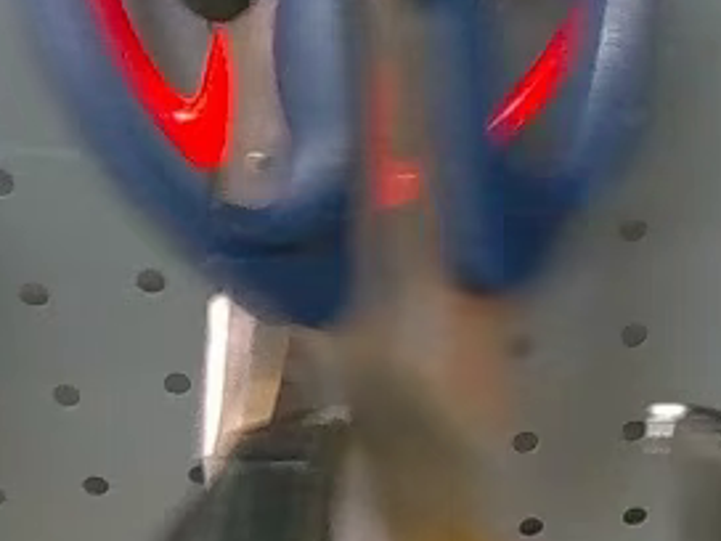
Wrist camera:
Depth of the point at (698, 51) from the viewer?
20.3 cm
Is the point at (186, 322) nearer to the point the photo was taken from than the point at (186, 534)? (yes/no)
no
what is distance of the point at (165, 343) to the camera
22.5 cm
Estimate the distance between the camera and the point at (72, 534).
25.3 cm
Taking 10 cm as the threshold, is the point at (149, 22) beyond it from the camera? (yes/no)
yes
